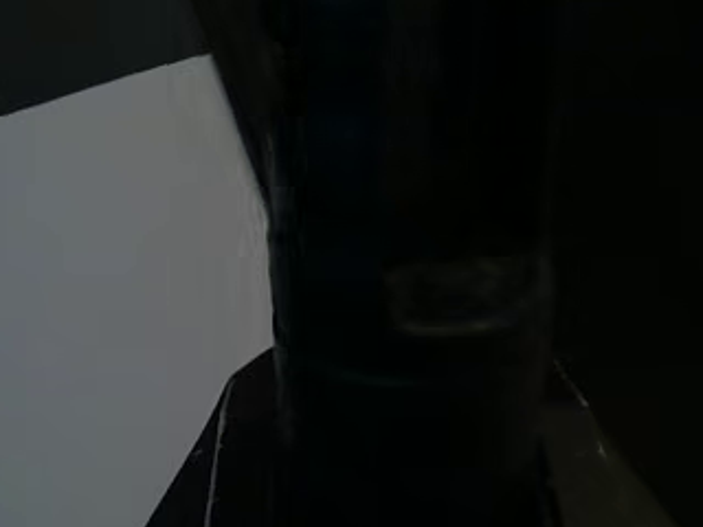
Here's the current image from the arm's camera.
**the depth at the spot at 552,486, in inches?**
Somewhere near 3.0 inches.

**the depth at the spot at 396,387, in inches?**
Somewhere near 2.7 inches.

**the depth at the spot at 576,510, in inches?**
Somewhere near 2.9 inches.

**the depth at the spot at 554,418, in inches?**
Somewhere near 3.3 inches.

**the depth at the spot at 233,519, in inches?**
Somewhere near 2.8 inches.

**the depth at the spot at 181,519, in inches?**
Somewhere near 2.8 inches.

